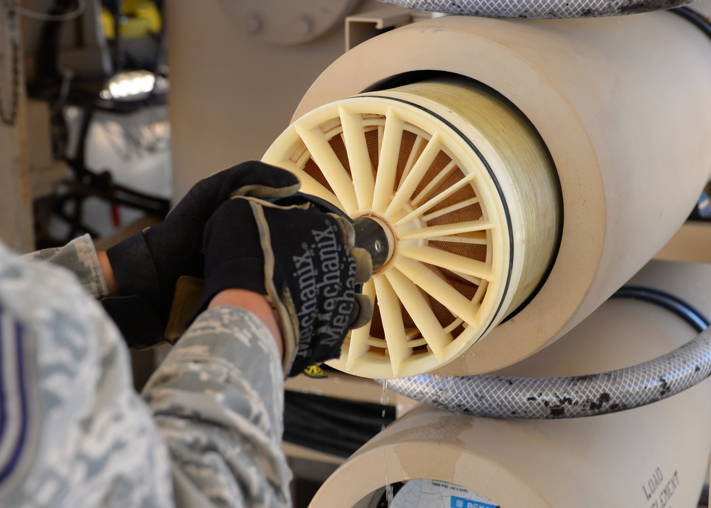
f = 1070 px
Which is the more distant of the filter element and the spot at pixel <269, 310>?
Answer:
filter element
Which is the more distant of the black work glove at <182, 242> and the spot at pixel <214, 380>?
Answer:
black work glove at <182, 242>
How far into the scene is the spot at pixel <617, 94>, counting from the camera (centimetres)? Leave out the unit.
Answer:
82.9
Find the distance between the spot at pixel <551, 133> and the camera. Use centimetres. Leave out the unit.
Answer:
80.2
Between the black work glove at <182, 242> and the filter element at <433, 213>, what's the distance (centimetres)? Leave out the unit.
Answer:
18.2
How far is the spot at pixel <269, 310> located from the spot at pixel <617, 94> (centimetres)? Leave out the unit.
Answer:
34.9
